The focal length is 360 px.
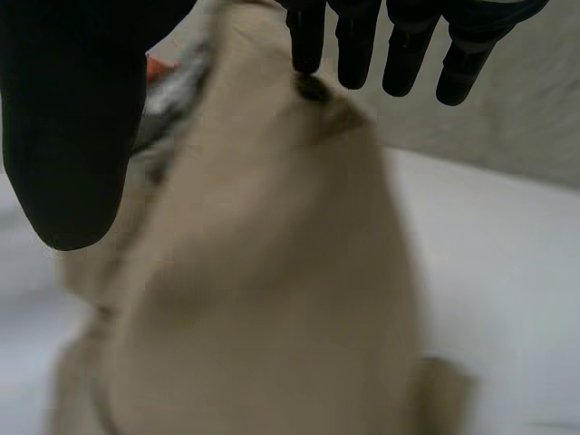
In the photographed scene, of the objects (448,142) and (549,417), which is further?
(448,142)

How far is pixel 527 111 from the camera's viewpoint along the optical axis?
0.608m

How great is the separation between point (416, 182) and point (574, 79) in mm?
284

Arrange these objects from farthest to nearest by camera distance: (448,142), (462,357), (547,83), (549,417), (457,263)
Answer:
1. (448,142)
2. (547,83)
3. (457,263)
4. (462,357)
5. (549,417)

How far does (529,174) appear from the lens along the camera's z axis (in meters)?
0.638

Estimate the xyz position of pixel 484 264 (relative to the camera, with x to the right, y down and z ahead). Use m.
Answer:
(0.217, 0.055, 0.390)

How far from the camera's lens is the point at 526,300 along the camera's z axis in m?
0.338

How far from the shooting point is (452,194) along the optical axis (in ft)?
1.848

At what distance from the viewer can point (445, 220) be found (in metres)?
0.480

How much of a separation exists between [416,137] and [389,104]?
93 millimetres

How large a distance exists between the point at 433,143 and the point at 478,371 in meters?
0.562

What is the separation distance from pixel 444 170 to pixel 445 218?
218mm

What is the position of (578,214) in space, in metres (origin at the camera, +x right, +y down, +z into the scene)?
(0.425, 0.000, 0.514)

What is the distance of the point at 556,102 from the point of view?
57.9 centimetres

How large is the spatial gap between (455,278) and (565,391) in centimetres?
13.0

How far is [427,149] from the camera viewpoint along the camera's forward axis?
2.459 ft

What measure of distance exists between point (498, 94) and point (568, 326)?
0.466 m

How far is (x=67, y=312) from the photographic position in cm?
31.4

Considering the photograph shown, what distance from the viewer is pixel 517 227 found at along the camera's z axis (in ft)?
1.535

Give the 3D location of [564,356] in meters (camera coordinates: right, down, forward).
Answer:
(0.220, 0.113, 0.281)

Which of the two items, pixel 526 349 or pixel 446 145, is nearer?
pixel 526 349

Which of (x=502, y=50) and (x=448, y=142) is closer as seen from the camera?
(x=502, y=50)

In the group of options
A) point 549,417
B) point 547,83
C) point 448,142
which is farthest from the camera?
point 448,142
